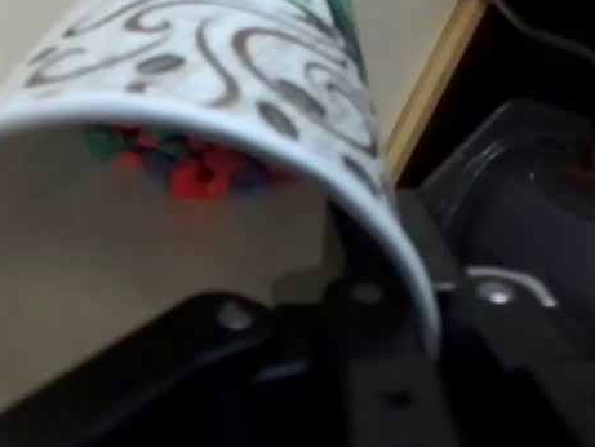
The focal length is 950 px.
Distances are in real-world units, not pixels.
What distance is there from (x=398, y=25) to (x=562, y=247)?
10.5 cm

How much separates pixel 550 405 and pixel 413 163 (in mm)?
299

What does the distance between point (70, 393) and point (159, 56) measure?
0.05 meters

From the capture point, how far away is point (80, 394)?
0.343 ft

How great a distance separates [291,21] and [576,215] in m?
0.23

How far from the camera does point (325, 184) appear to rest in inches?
4.77

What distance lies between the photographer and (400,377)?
10.4cm

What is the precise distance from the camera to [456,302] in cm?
13.1

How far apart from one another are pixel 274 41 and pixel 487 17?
0.26 m

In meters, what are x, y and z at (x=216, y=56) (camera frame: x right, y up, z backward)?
(-0.012, 0.024, -0.134)

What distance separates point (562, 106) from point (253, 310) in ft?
1.02

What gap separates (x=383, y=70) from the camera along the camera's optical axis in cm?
38.2

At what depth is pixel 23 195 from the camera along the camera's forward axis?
0.583 ft

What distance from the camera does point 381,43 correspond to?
1.231 ft

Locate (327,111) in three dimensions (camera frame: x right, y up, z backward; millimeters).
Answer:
(4, 16, -137)

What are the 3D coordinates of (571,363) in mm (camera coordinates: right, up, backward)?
(30, -15, -109)

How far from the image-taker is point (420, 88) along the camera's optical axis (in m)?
0.39

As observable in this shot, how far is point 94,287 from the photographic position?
7.44 inches
